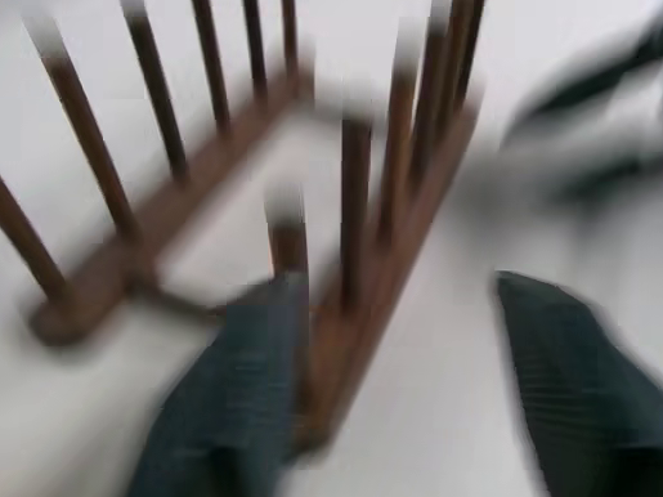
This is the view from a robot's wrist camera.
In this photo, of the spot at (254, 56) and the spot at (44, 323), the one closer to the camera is the spot at (44, 323).
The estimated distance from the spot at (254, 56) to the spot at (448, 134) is 125 mm.
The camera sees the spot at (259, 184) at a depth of 282 mm.
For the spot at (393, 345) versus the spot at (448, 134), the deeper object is the spot at (448, 134).
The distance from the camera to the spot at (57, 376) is 195 mm.
